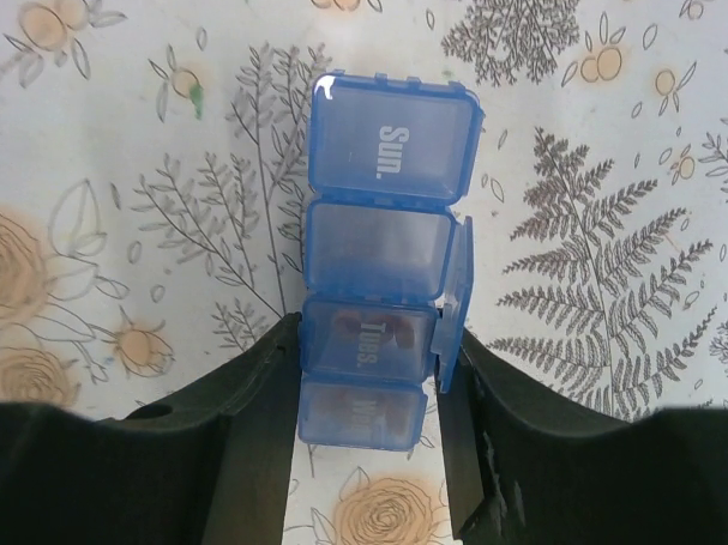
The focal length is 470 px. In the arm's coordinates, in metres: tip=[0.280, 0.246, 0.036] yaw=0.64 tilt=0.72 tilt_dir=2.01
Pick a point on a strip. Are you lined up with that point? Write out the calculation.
Strip: pixel (380, 276)
Spot straight below the gripper: (370, 323)
Gap right in the picture ≈ -0.001 m
Gap up in the picture ≈ 0.019 m
Picture right, in the arm's axes = (cos(yaw), sin(yaw)) = (cos(0.64), sin(0.64)) = (0.802, 0.597)
Picture up, in the arm's axes = (-sin(yaw), cos(yaw)) = (-0.597, 0.802)
Move = gap right * picture right + gap up * picture up = -0.001 * (0.802, 0.597) + 0.019 * (-0.597, 0.802) = (-0.012, 0.015) m
Goal = tip + move = (0.280, 0.246) + (-0.012, 0.015) = (0.268, 0.261) m
Length of the move = sqrt((-0.012)^2 + 0.015^2) = 0.019 m
Lined up (within 0.02 m)? 0.019 < 0.02, so yes
